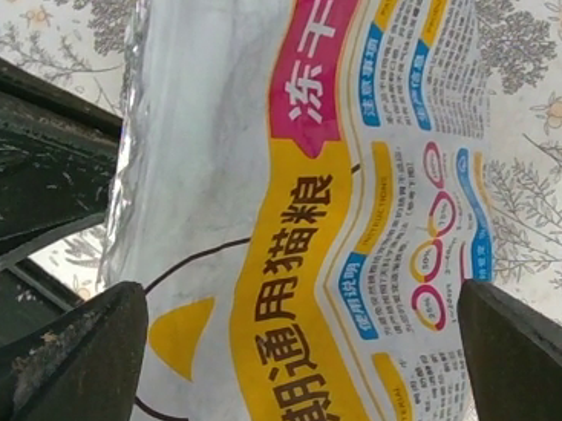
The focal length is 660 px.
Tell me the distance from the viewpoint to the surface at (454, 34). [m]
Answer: Estimated at 0.243 meters.
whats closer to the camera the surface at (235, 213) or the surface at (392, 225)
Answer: It's the surface at (235, 213).
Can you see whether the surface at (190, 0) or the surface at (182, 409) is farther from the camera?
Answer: The surface at (182, 409) is further.
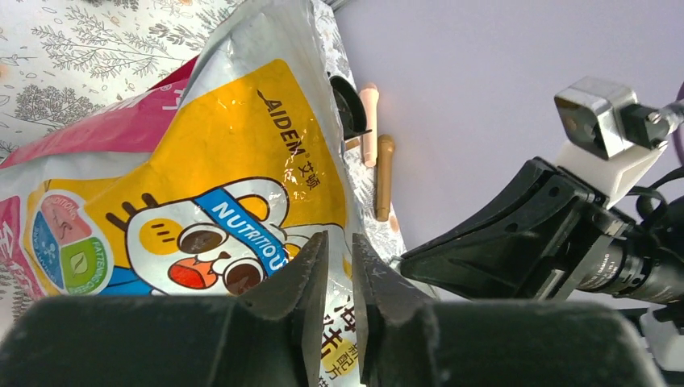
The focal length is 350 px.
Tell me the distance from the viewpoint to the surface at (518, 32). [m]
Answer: Estimated at 0.711 meters.
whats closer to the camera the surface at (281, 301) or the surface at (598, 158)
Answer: It's the surface at (281, 301).
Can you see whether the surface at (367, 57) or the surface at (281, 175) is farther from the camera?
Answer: The surface at (367, 57) is further.
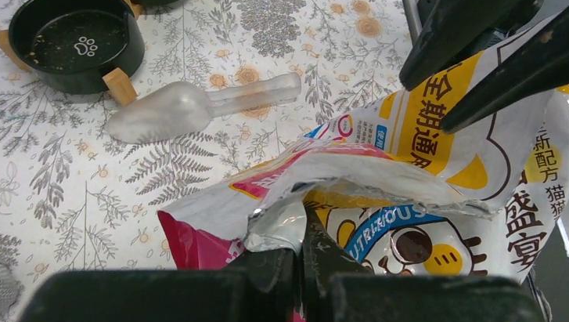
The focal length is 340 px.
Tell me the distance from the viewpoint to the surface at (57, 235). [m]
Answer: Estimated at 0.348 meters.
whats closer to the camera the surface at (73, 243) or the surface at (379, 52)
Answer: It's the surface at (73, 243).
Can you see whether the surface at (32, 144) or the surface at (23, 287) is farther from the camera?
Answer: The surface at (32, 144) is further.
